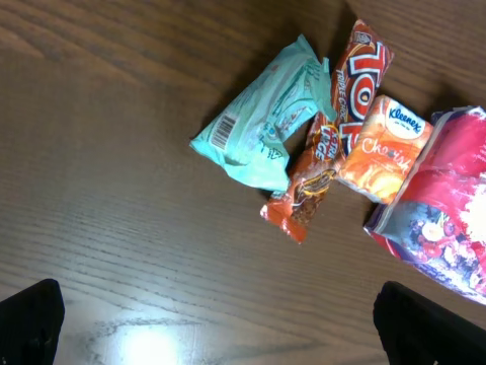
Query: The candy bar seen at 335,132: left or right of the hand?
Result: Right
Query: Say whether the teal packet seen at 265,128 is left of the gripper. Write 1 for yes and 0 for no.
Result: 0
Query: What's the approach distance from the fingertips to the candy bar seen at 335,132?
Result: Approximately 16.8 cm
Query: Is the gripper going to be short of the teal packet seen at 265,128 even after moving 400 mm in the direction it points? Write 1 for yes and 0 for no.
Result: 0
